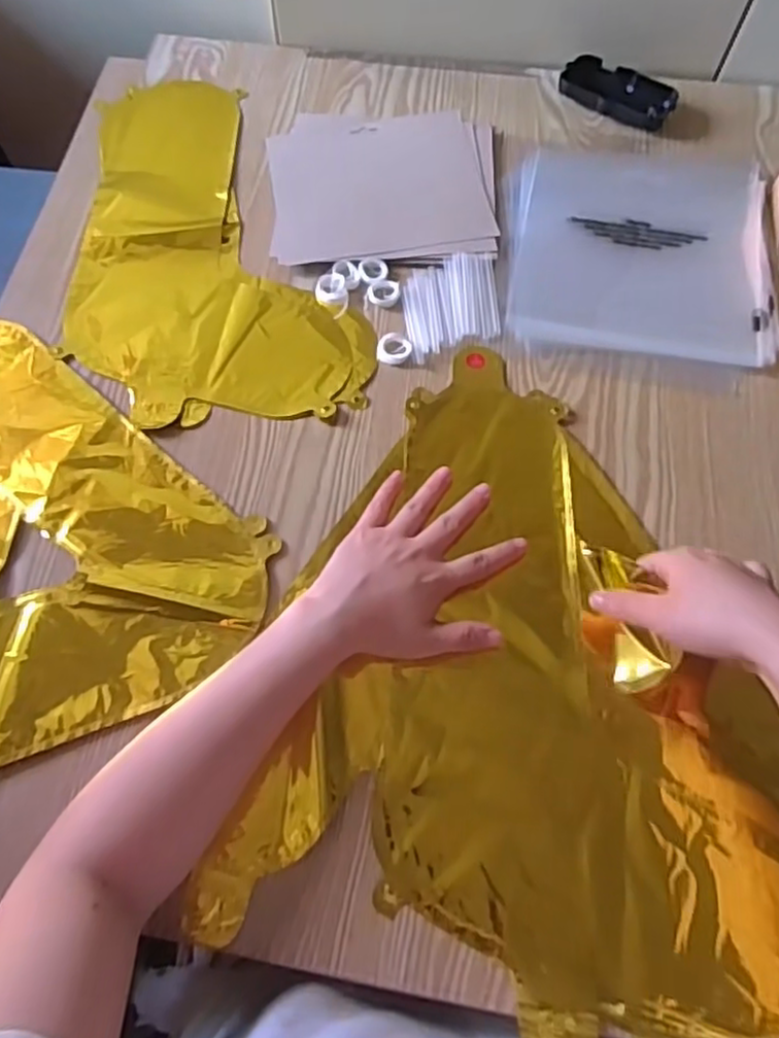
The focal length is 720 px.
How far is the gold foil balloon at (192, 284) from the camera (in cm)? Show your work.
Edges: (187, 79), (187, 427)
Physical span ≈ 31.6 cm
Span in pixels = 427 - 79 = 348 px
Depth = focal length · physical span / span in pixels = 720 · 31.6 / 348 = 65.4 cm
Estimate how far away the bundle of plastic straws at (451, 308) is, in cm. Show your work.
Edges: (491, 256), (417, 362)
Physical span ≈ 10.8 cm
Span in pixels = √((491 - 417)² + (362 - 256)²) = 129 px
Depth = focal length · physical span / span in pixels = 720 · 10.8 / 129 = 60.3 cm
